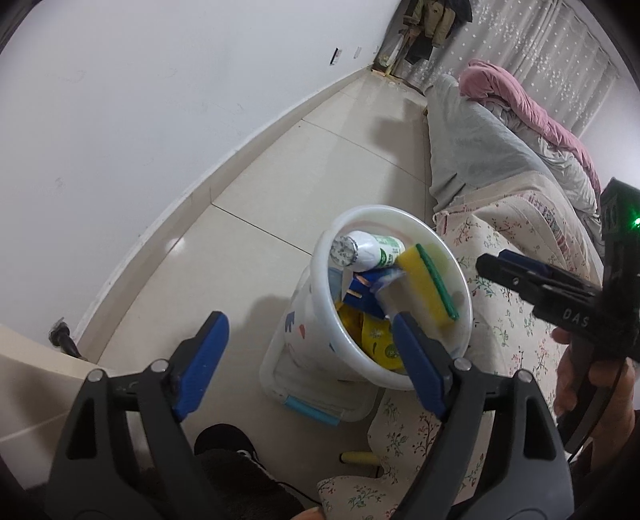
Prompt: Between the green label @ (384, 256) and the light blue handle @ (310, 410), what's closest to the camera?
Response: Closer: the green label

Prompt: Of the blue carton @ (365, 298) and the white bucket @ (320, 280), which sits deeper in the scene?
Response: That's the blue carton.

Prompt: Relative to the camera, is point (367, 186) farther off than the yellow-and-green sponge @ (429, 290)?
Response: yes

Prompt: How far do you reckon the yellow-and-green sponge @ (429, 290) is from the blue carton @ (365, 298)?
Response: About 0.064 m apart.

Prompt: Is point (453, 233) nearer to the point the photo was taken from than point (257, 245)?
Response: yes

